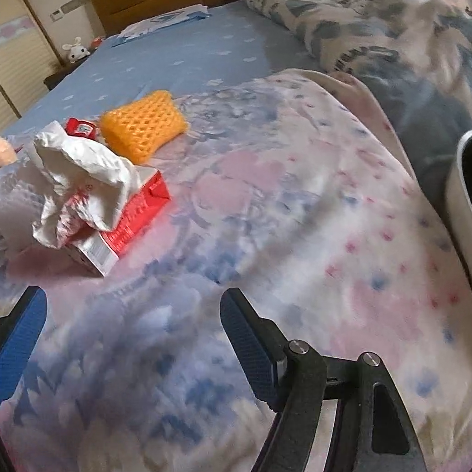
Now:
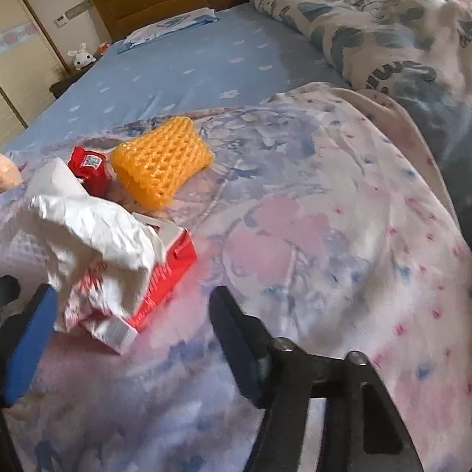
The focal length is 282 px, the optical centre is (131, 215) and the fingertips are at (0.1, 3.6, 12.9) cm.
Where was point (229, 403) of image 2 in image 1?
[195, 306]
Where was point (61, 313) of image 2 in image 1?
[53, 229]
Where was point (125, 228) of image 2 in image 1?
[108, 157]
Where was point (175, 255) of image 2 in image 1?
[150, 192]
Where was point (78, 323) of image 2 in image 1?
[68, 241]
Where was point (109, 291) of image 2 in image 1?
[94, 205]
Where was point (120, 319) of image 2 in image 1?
[103, 239]
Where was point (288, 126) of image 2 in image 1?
[256, 100]
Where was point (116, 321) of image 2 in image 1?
[99, 241]
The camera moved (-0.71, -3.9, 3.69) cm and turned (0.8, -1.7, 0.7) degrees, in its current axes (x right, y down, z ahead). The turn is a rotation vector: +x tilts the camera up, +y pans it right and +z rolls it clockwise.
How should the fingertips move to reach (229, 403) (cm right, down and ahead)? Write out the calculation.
In image 1: (195, 306)
Lens distortion: too large to triangulate
Depth ≈ 10.8 cm
Right of the camera ≈ 4.7 cm
Down from the camera ≈ 9.1 cm
Offset = (right, down, depth) - fingertips = (4.7, 9.1, 10.8) - (0.1, 3.6, 12.9) = (4.6, 5.5, -2.1) cm
Is that point where the fingertips would close? no
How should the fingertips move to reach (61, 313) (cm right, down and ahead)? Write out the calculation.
In image 1: (53, 229)
Lens distortion: too large to triangulate
Depth ≈ 13.8 cm
Right of the camera ≈ -3.7 cm
Down from the camera ≈ 5.1 cm
Offset = (right, down, depth) - fingertips = (-3.7, 5.1, 13.8) - (0.1, 3.6, 12.9) = (-3.8, 1.5, 0.9) cm
Is that point where the fingertips would close? maybe
